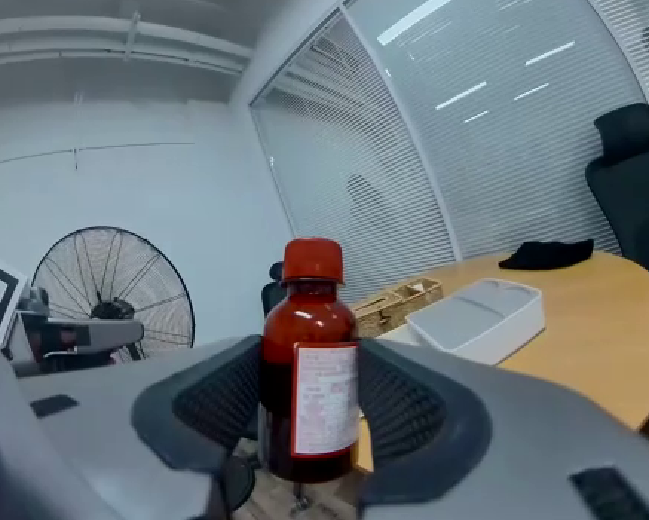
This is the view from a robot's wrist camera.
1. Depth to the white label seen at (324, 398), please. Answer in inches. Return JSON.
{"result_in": 4.0}
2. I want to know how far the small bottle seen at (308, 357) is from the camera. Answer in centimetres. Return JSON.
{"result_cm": 9.9}
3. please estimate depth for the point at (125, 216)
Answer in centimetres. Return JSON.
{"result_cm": 105.7}
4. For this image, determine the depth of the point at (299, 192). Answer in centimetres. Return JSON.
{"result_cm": 150.4}
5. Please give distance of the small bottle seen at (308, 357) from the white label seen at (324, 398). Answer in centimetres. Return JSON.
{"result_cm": 2.4}
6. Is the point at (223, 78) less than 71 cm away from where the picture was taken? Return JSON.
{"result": false}
